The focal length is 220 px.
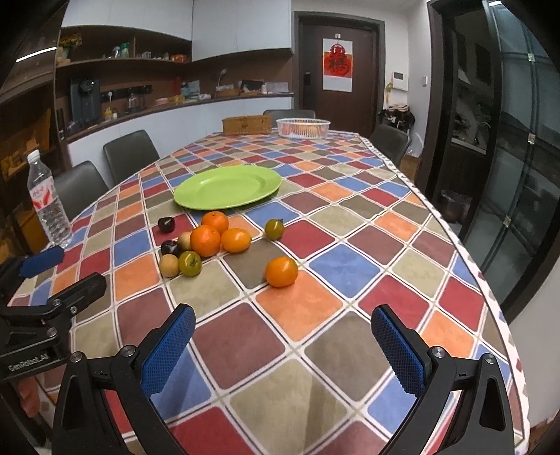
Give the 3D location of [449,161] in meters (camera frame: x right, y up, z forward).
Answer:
(1.549, 0.745, 1.467)

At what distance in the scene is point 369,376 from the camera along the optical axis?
0.144 metres

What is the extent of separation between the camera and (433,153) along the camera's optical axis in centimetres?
146.9

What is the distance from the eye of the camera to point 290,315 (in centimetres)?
19.8

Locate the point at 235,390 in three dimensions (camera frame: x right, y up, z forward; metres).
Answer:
(-0.038, -0.117, 0.137)

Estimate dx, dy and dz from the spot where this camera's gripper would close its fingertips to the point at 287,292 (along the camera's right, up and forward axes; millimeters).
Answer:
(3, -16, 92)

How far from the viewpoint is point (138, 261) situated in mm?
256

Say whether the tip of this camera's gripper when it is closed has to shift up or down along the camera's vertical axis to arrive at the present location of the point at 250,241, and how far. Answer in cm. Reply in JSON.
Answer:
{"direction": "up", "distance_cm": 3.7}

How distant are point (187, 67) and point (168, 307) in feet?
8.382

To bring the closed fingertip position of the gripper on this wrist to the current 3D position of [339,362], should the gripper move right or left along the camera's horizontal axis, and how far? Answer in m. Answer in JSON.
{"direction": "right", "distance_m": 0.046}

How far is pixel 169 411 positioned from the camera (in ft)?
0.375

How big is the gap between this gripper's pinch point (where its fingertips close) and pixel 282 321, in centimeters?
7.4

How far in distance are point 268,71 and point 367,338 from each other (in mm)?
2433

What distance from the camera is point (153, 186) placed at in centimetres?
49.0

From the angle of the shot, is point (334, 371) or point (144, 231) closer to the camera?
point (334, 371)

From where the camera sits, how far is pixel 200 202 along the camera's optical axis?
371 millimetres

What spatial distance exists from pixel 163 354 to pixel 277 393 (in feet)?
0.352

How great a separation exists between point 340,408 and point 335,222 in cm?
26.1

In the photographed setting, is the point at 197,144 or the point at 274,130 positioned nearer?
the point at 197,144

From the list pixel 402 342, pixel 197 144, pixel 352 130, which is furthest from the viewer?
pixel 352 130

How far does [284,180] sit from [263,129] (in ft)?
2.240

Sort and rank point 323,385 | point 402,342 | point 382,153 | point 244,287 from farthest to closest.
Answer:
point 382,153 → point 244,287 → point 323,385 → point 402,342

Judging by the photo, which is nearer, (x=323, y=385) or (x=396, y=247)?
(x=323, y=385)

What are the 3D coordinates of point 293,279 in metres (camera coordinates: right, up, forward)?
(0.011, -0.039, 0.220)

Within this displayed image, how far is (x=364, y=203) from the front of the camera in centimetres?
38.0

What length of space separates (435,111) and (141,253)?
2.116 metres

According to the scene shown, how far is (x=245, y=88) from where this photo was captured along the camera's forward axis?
1785 mm
